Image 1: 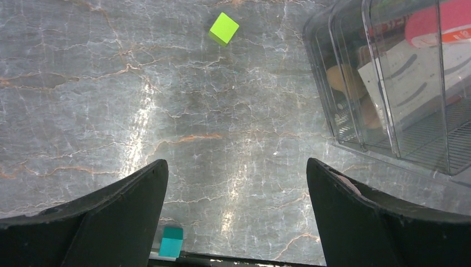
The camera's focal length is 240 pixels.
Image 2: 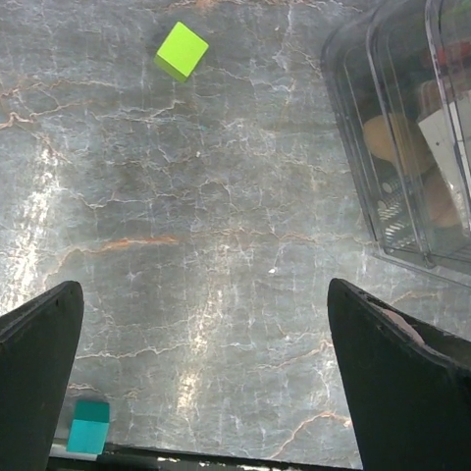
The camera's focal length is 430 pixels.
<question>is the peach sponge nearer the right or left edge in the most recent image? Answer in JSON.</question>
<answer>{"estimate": "right"}</answer>
